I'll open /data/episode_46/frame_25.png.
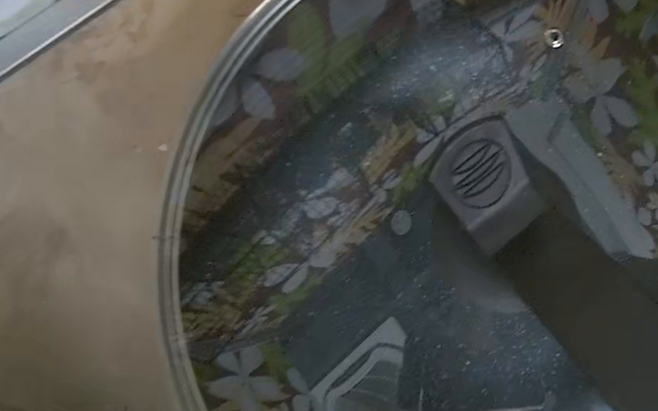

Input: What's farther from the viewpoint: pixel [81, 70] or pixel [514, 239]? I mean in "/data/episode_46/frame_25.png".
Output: Pixel [81, 70].
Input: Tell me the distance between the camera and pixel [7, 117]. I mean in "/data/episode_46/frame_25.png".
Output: Approx. 40.6 centimetres.
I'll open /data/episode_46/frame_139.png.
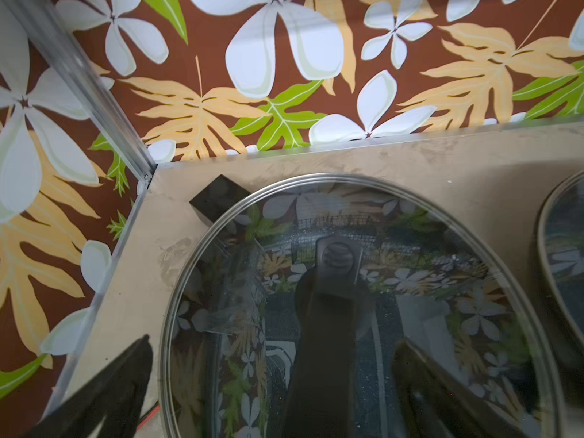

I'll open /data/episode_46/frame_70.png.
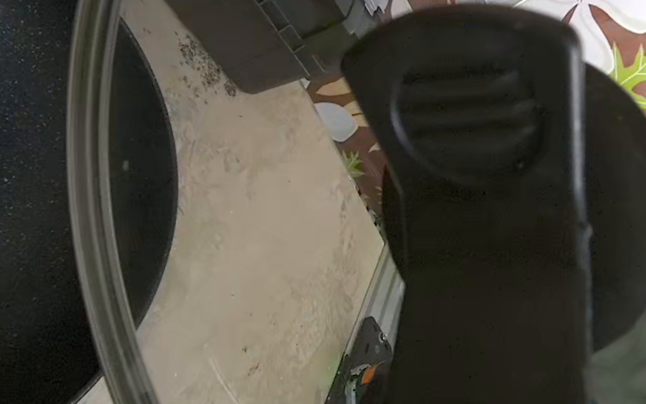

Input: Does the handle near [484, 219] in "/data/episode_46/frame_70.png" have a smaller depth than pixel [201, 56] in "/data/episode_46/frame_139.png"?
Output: Yes.
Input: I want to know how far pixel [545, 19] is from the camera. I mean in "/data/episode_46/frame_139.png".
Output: Approx. 36.7 centimetres.
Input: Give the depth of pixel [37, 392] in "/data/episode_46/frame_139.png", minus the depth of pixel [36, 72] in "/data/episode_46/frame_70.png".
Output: -14.3 centimetres.
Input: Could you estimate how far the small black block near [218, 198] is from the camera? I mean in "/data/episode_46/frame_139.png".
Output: Approx. 36.5 centimetres.
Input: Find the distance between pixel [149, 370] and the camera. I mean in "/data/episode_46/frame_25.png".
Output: Approx. 35.1 centimetres.
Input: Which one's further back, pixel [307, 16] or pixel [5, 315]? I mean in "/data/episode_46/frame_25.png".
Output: Pixel [5, 315].
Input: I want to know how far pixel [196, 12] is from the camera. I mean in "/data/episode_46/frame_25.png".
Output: Approx. 39.0 centimetres.
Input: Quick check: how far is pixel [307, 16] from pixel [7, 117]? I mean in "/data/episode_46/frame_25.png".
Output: Approx. 22.7 centimetres.
